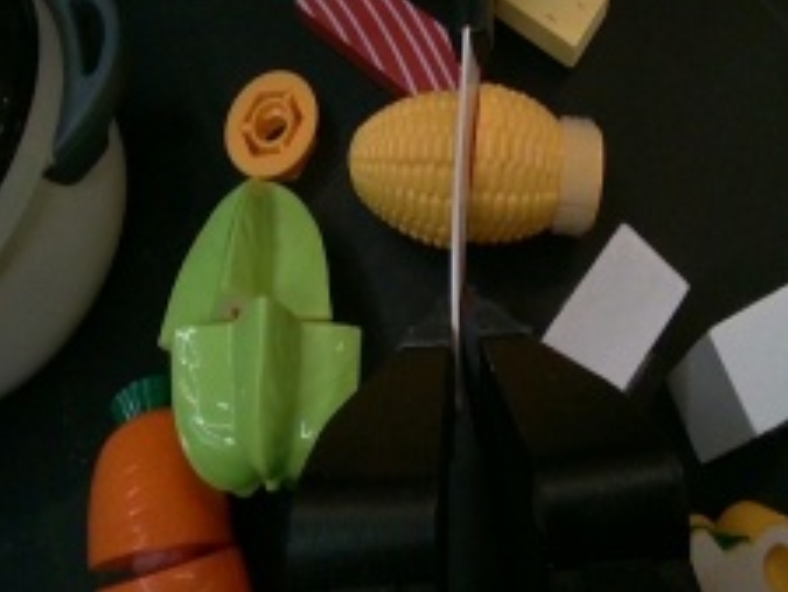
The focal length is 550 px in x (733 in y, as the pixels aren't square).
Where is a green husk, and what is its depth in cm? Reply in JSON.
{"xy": [239, 366], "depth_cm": 13.4}
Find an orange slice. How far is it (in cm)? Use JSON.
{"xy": [281, 127], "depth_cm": 20.3}
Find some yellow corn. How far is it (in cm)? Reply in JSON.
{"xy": [523, 166], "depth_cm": 15.8}
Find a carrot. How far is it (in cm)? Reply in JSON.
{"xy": [148, 541], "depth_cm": 13.4}
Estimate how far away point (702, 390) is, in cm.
14.7
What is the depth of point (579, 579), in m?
0.071
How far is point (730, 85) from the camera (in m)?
0.197
